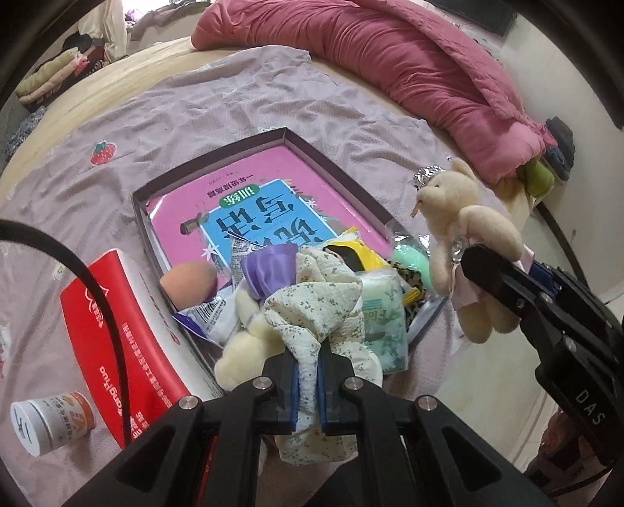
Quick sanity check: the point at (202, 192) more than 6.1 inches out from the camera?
Yes.
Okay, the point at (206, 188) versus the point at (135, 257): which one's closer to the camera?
The point at (135, 257).
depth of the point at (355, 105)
15.1 inches.
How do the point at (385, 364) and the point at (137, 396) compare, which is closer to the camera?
The point at (137, 396).
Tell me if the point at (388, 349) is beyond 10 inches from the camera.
No.
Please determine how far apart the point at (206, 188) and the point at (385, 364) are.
10.4 inches.
